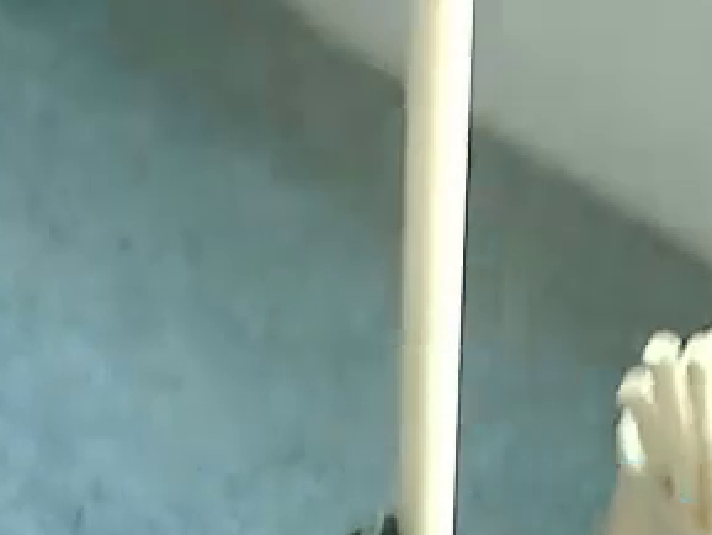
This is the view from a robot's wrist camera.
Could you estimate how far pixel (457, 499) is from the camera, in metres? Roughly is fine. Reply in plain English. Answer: Relative to the camera, pixel (457, 499) sits at a depth of 0.40 m.
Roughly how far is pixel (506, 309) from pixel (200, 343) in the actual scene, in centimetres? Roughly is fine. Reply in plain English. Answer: Pixel (506, 309) and pixel (200, 343) are 13 cm apart.
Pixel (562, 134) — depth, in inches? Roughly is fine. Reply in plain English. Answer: The distance between the lens and pixel (562, 134) is 22 in.
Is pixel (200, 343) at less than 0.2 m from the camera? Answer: no
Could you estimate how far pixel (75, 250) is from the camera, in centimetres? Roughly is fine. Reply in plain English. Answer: Pixel (75, 250) sits 51 cm from the camera.
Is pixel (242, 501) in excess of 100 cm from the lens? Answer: no
